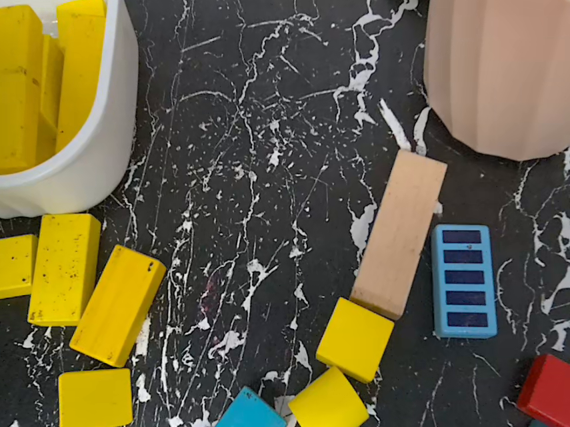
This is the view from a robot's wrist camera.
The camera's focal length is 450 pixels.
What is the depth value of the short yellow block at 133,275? 25.3 centimeters
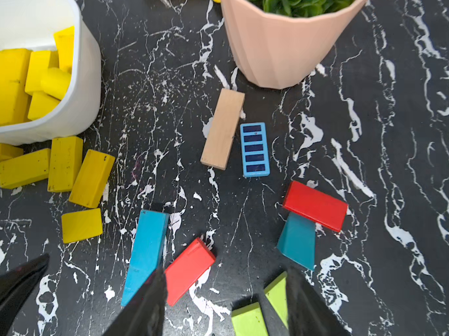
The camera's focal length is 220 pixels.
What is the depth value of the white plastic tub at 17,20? 28.3 centimeters
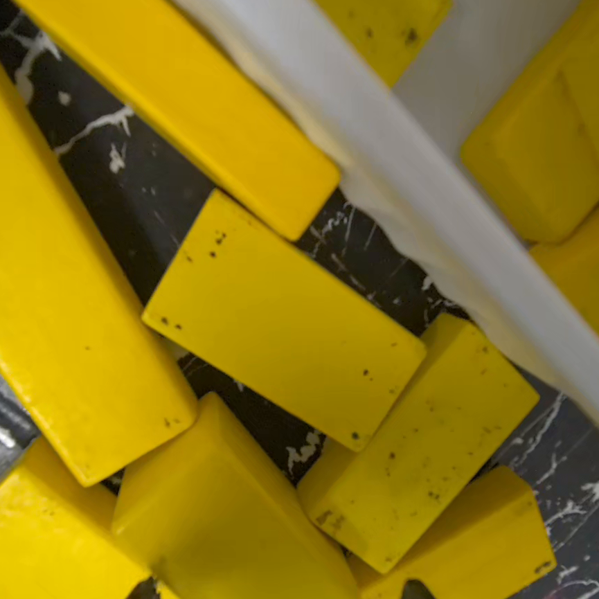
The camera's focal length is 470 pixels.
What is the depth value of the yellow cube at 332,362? 10.6 centimeters
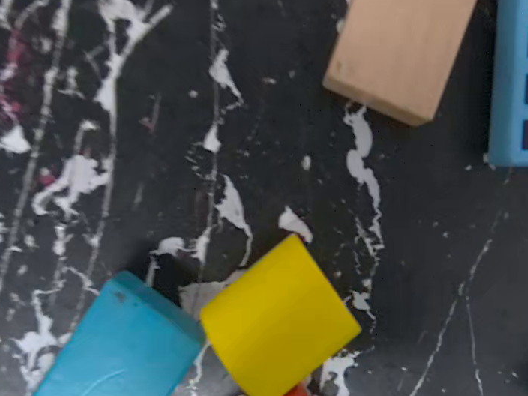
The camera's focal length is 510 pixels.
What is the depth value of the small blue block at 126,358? 13.0 centimeters
